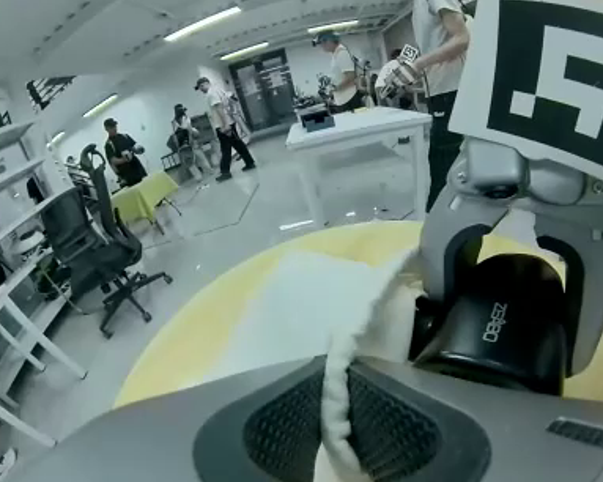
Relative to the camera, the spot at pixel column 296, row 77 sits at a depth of 507 cm.
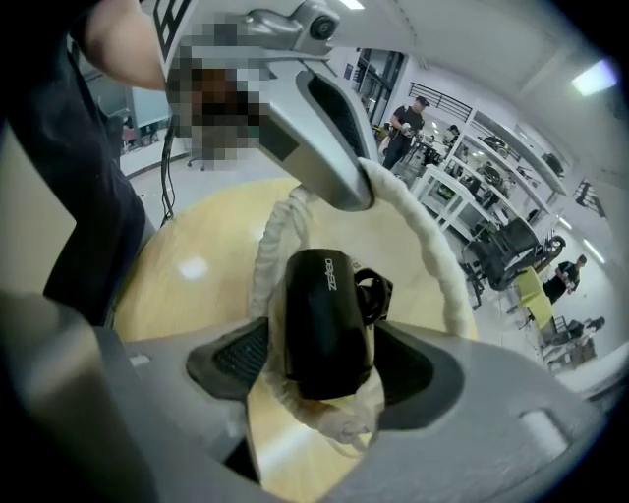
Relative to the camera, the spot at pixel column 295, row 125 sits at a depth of 6 cm.
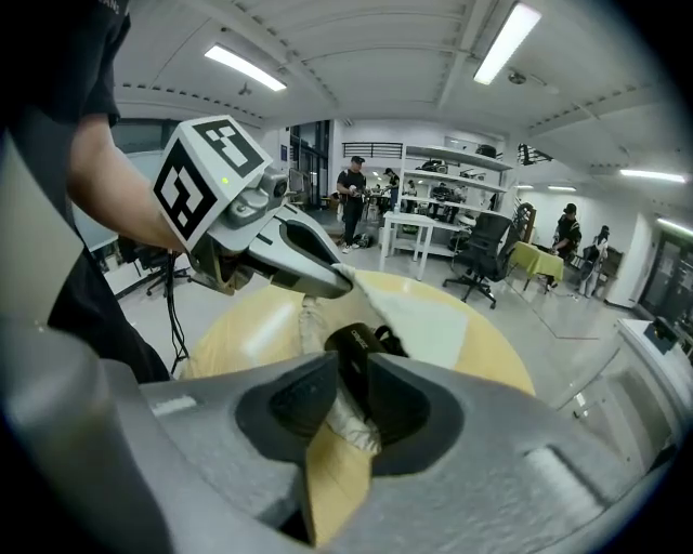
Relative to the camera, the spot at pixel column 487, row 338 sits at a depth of 28 cm.
